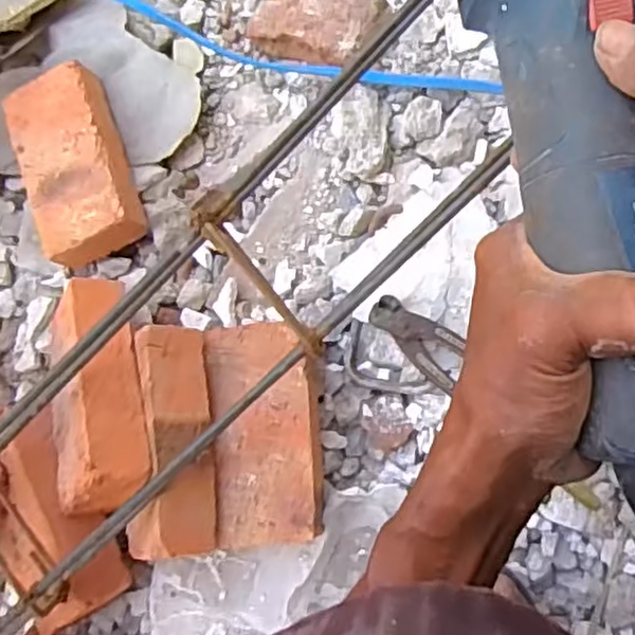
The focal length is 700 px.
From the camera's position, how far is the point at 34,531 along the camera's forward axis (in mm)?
531

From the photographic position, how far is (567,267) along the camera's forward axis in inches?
9.75

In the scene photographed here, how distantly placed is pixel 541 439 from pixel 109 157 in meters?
0.452

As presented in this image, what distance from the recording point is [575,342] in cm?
22.3

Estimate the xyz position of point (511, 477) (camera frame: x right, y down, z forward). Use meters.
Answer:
(0.073, 0.058, 0.259)

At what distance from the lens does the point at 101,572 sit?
53.4 cm

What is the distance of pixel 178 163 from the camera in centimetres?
62.5

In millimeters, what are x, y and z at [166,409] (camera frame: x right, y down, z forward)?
(-102, 61, 516)

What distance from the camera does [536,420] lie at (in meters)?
0.235

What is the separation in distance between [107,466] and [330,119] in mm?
323

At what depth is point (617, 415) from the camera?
0.236 m

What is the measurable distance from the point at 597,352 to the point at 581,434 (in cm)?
3.9

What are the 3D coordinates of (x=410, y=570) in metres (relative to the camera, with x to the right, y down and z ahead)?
(0.039, 0.098, 0.285)

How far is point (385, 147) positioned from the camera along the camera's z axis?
0.587 meters

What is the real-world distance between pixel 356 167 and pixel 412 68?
0.338ft

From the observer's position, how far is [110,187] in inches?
22.27
